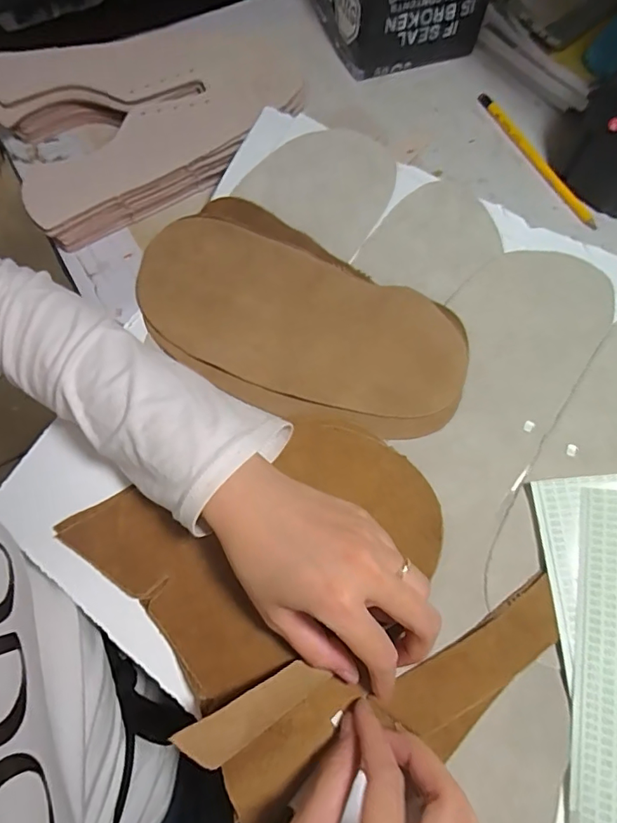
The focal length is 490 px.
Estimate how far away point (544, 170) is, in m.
0.438
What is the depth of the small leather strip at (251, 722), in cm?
24.8
